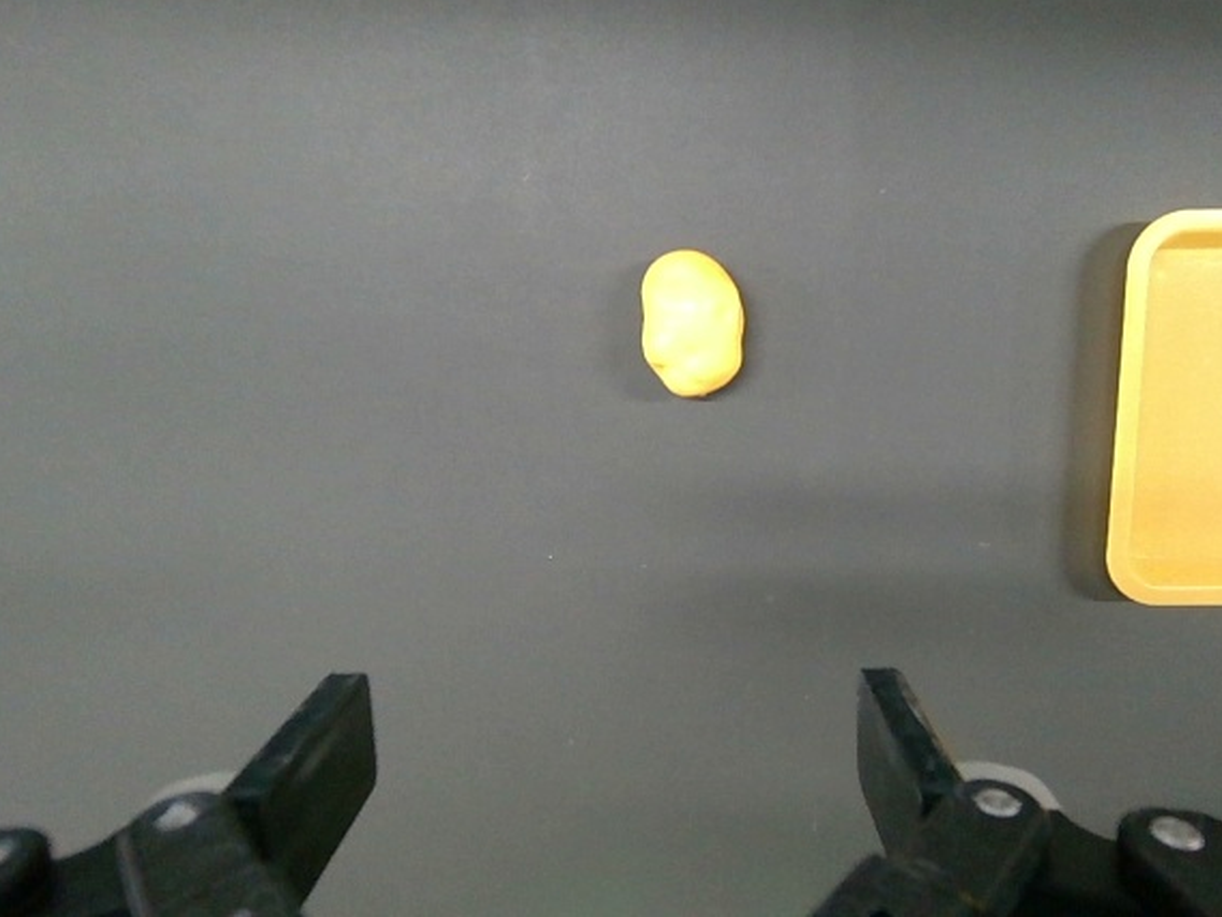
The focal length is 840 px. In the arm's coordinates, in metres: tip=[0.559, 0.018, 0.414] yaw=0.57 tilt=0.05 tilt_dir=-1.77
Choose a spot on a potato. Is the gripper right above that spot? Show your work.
Potato: pixel (692, 323)
Where the gripper would land: (677, 424)
Gap right in the image ≈ 0.012 m
Gap up in the image ≈ 0.071 m
Image right, in the arm's axes = (cos(yaw), sin(yaw)) = (cos(0.57), sin(0.57)) = (0.842, 0.540)
Image up, in the arm's axes = (-sin(yaw), cos(yaw)) = (-0.540, 0.842)
Move = gap right × image right + gap up × image up = 0.012 × (0.842, 0.540) + 0.071 × (-0.540, 0.842) = (-0.028, 0.066) m
Goal = tip + move = (0.559, 0.018) + (-0.028, 0.066) = (0.531, 0.084) m
Distance to move = √((-0.028)² + 0.066²) = 0.072 m
Lined up (within 0.02 m)? 0.072 ≥ 0.02, so no
